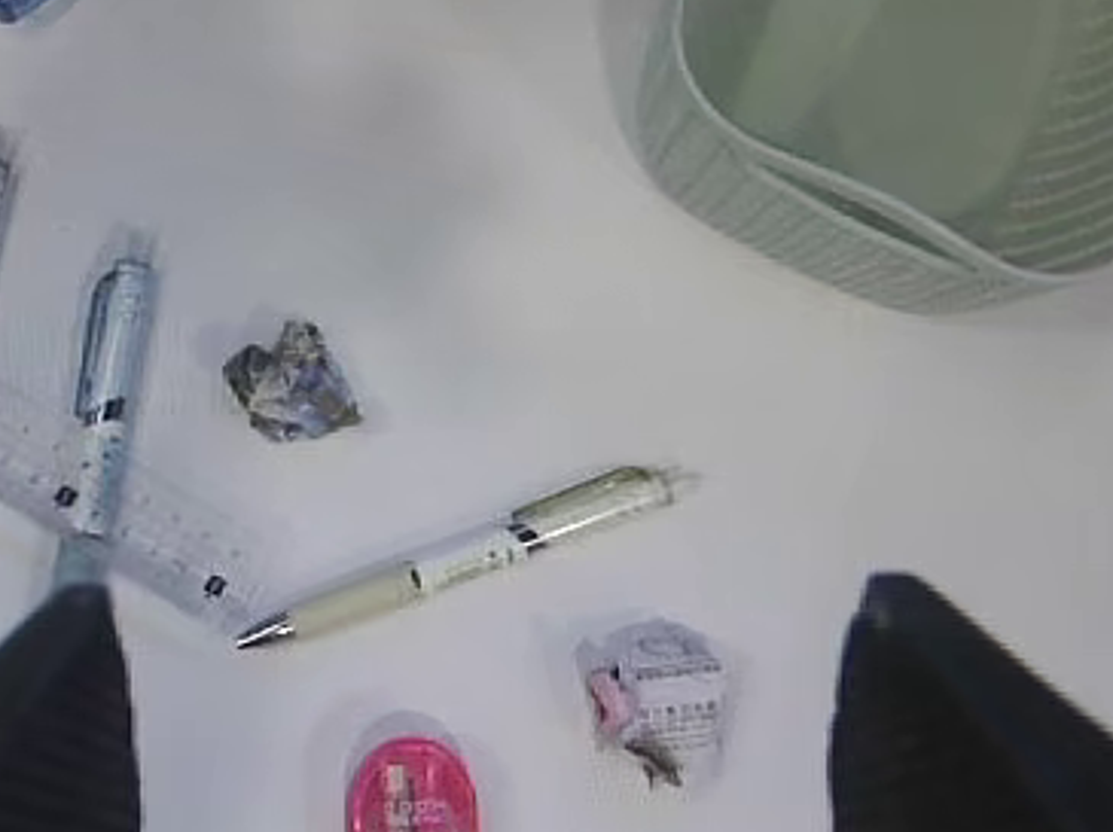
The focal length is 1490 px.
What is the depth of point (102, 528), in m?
0.43
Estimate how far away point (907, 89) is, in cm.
51.6
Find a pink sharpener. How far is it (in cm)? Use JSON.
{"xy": [410, 800], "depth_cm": 41.6}
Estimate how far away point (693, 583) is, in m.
0.46
